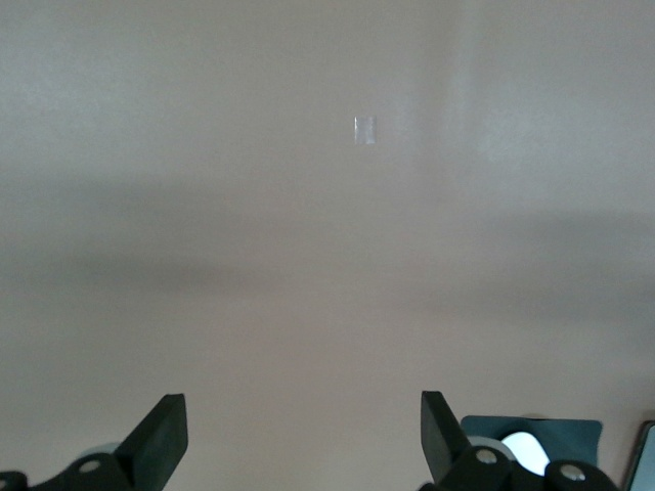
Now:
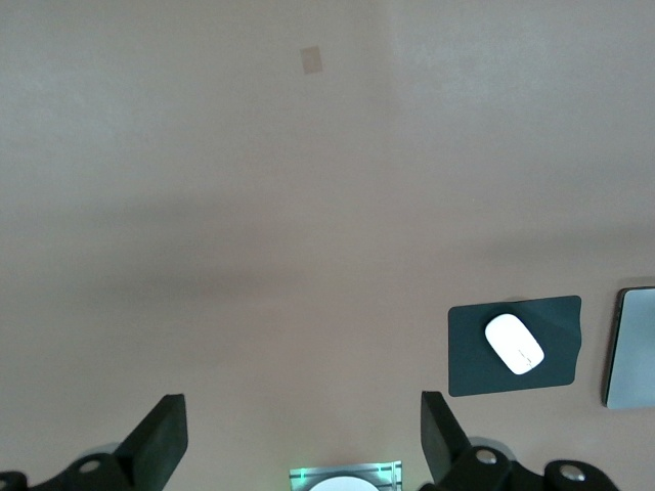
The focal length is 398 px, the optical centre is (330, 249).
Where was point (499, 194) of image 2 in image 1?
[538, 304]
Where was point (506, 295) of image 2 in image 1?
[525, 410]
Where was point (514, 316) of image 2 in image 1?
[530, 435]
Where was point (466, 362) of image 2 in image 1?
hidden
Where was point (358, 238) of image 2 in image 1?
[379, 329]
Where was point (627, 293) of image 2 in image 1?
[652, 427]
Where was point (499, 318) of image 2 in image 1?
[516, 435]
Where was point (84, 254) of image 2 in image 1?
[55, 298]
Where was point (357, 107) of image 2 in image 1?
[406, 189]
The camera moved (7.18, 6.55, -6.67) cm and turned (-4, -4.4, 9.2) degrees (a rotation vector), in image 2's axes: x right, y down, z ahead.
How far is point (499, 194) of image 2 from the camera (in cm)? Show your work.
In image 1: (538, 304)
Lens distortion: small
With the camera's turn undone = (538, 304) rotated by (4, 4.4, -9.2) degrees = (582, 240)
Disparity in x = 582 - 499 = 83 px
Pixels from centre = 582 - 330 = 252 px
Depth = (focal length * move right - pixels from centre * move ahead) / disparity = (398 * 7.18 - 252 * (-6.67)) / 83 = (2857.64 - (-1680.84)) / 83 = 4538.48 / 83 = 54.7 cm
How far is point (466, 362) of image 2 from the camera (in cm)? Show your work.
In image 1: hidden, so can't triangulate
Depth by eye ~ 62.3 cm
